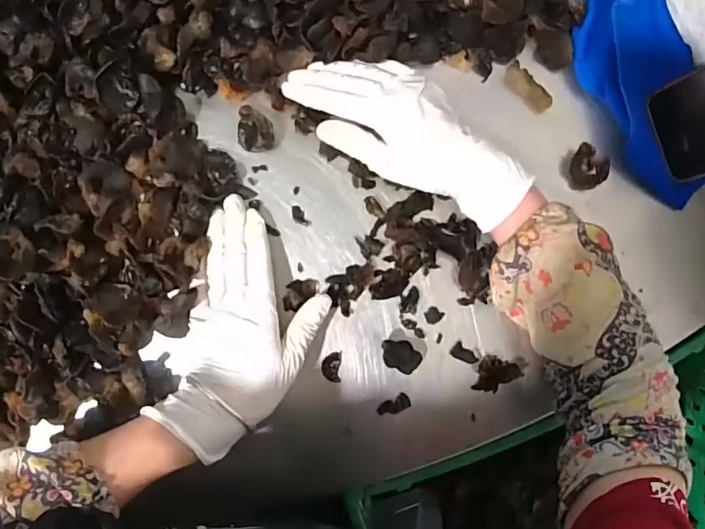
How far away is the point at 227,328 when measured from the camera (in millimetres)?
360

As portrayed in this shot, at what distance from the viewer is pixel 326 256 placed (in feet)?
1.315

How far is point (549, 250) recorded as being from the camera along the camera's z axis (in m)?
0.337

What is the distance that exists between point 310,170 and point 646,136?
0.283m

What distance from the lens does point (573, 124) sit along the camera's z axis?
407 millimetres

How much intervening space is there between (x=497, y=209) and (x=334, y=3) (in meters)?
0.193

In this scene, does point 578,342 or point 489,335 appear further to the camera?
point 489,335

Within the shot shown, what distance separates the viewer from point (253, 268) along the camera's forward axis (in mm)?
375

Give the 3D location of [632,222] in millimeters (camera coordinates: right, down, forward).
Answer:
(237, -24, 404)

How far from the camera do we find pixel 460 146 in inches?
14.06

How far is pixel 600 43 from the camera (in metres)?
0.376

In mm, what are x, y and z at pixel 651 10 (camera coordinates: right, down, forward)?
(265, -191, 363)

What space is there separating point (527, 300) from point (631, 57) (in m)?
0.211

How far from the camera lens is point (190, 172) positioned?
386 mm

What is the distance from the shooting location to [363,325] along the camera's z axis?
0.400 m

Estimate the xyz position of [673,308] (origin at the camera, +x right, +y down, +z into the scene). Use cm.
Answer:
(28.9, 5.1, 41.5)

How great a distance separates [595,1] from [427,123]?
0.192m

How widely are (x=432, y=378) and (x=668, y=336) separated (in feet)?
0.726

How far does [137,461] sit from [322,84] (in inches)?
11.40
